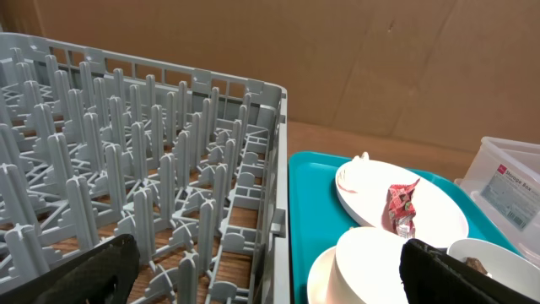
in camera coordinates (x right, y down, z forward), what is the position of the red wrapper? use centimeters.
(16.1, 7.3, 33.5)
